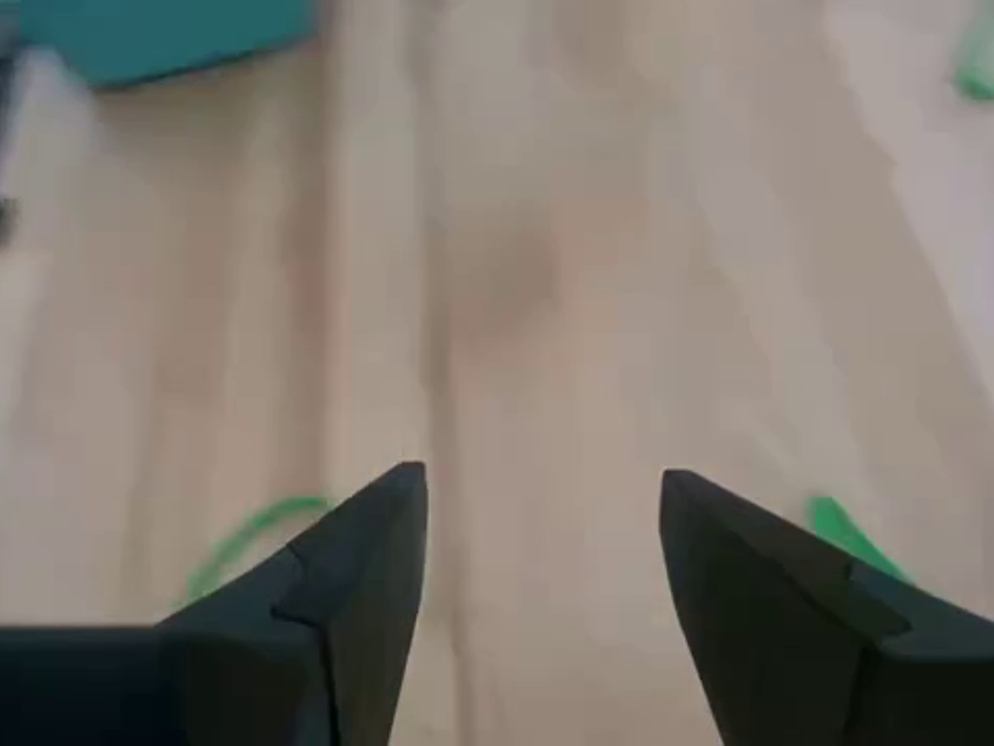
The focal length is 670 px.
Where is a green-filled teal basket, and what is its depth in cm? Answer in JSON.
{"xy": [127, 42], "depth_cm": 32.5}
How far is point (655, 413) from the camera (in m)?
0.242
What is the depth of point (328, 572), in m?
0.068
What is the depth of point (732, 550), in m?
0.082
